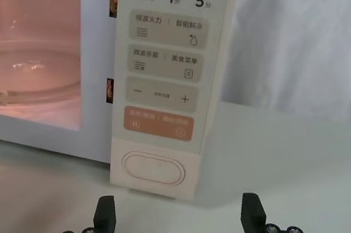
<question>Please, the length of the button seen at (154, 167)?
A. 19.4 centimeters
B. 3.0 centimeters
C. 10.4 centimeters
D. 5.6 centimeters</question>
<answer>D</answer>
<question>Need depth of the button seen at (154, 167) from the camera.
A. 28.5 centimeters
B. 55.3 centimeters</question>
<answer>A</answer>
